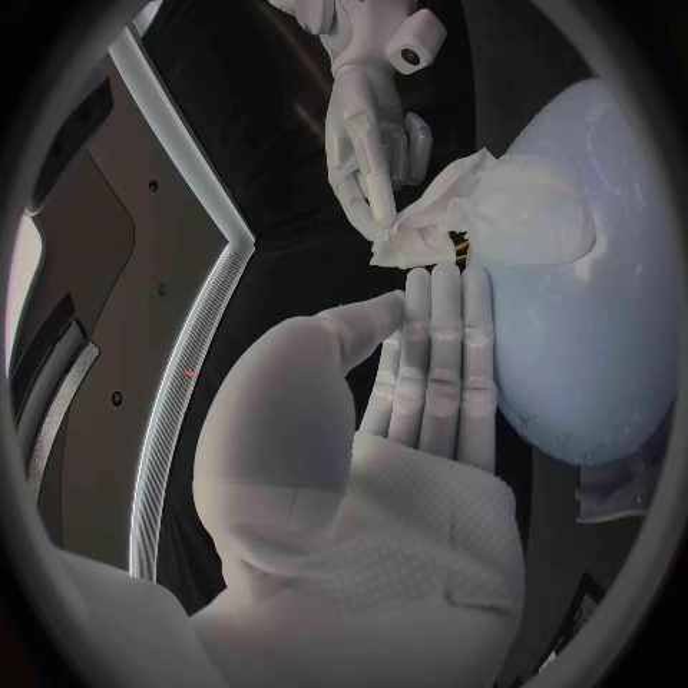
Q1. What's the spatial distance between pixel 252,274 and pixel 294,228?
A) 22 cm B) 13 cm C) 8 cm D) 37 cm
A1. D

Q2. How far away does pixel 270,242 sit from the point where this was shot?
A) 63 cm B) 246 cm C) 32 cm D) 125 cm
A2. D

Q3. what is distance of pixel 294,228 to the camera
A) 68 cm B) 354 cm C) 117 cm D) 204 cm
A3. C

Q4. How far would I have to move to get from pixel 320,277 to pixel 214,187 in a straight line?
A) 153 cm B) 95 cm C) 59 cm
A4. B

